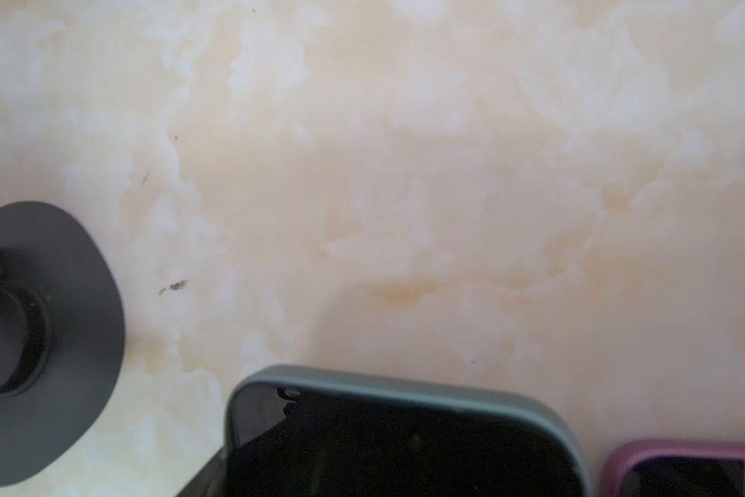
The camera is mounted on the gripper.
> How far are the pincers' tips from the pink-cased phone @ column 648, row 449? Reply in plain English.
The straight-line distance between the gripper tips and the pink-cased phone @ column 648, row 449 is 63 mm.
